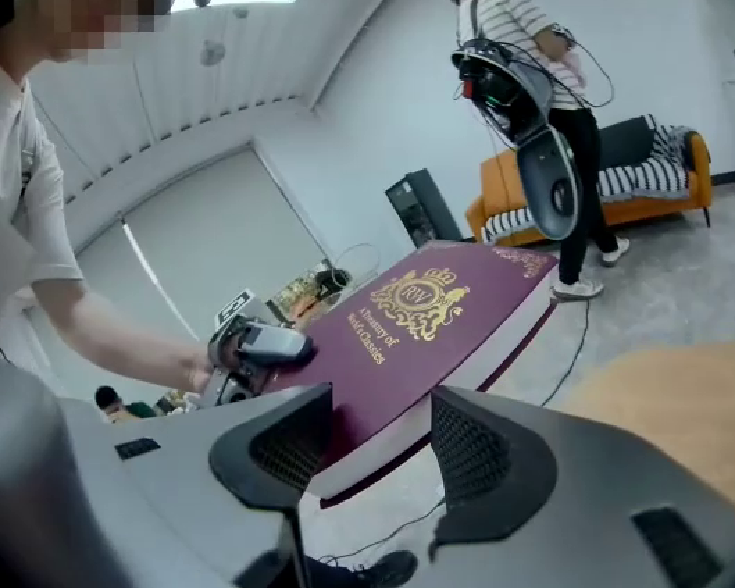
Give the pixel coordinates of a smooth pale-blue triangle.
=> The camera can't see the smooth pale-blue triangle from here.
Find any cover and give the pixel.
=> (x=420, y=320)
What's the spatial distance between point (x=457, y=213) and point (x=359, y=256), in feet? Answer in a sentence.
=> My estimate is 4.2 feet.
